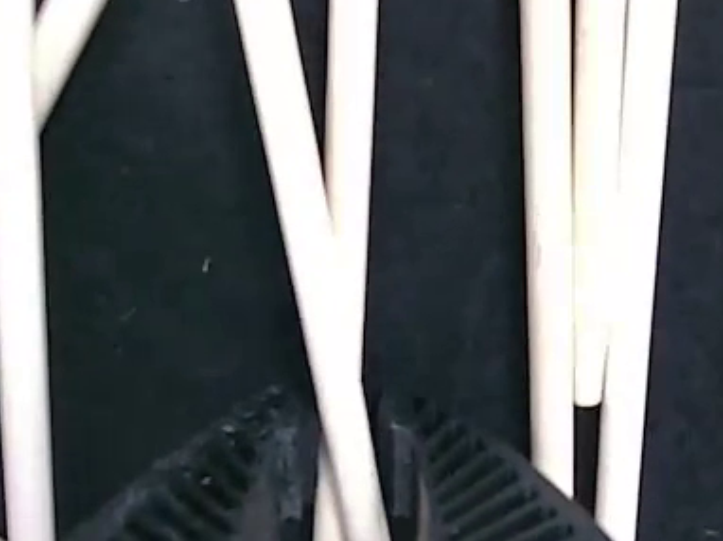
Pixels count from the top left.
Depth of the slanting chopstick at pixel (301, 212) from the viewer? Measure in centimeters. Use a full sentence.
The distance from the camera to the slanting chopstick at pixel (301, 212) is 10.7 cm.

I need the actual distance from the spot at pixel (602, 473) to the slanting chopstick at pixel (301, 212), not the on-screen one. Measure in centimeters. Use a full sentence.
The distance from the spot at pixel (602, 473) to the slanting chopstick at pixel (301, 212) is 5.6 cm.

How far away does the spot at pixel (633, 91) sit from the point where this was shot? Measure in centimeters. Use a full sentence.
Along the camera's viewing axis, the spot at pixel (633, 91) is 10.4 cm out.

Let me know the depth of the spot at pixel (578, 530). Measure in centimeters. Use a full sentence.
Relative to the camera, the spot at pixel (578, 530) sits at a depth of 9.4 cm.

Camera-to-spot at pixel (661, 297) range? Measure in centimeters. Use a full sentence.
From the viewpoint of this photo, the spot at pixel (661, 297) is 11.5 cm away.

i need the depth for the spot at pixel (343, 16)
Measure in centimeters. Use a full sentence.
Along the camera's viewing axis, the spot at pixel (343, 16) is 10.3 cm out.

